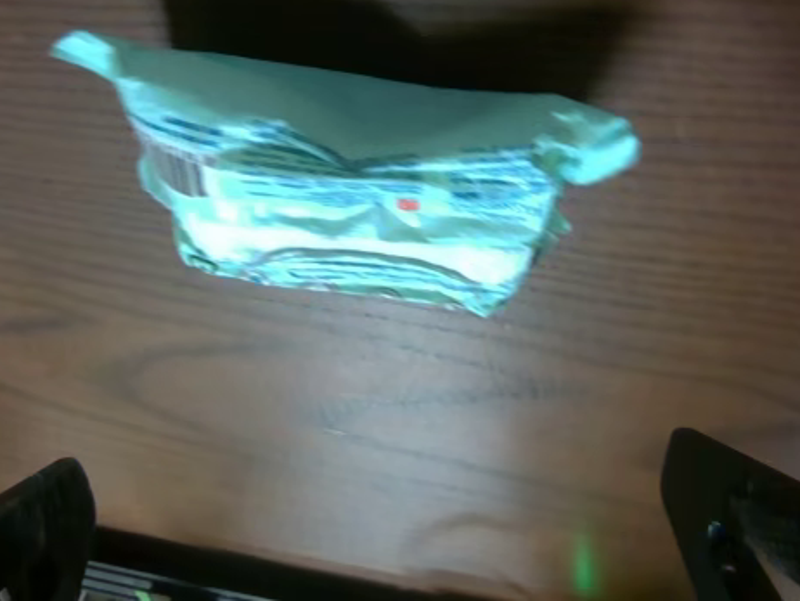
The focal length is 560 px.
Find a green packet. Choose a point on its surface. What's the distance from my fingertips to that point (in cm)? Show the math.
Where the fingertips would meet: at (359, 493), depth ≈ 9.5 cm
Green packet: at (352, 184), depth ≈ 12.6 cm
Ahead = object depth - fingertip depth = 12.6 - 9.5 = 3.1 cm
Right of the fingertips ≈ -0.2 cm
Down from the fingertips ≈ -5.8 cm
Total distance = √(ahead² + right² + down²) = √(3.1² + (-0.2)² + (-5.8)²) = 6.6 cm
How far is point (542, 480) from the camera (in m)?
0.243
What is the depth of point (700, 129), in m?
0.139
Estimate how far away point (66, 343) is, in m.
0.246
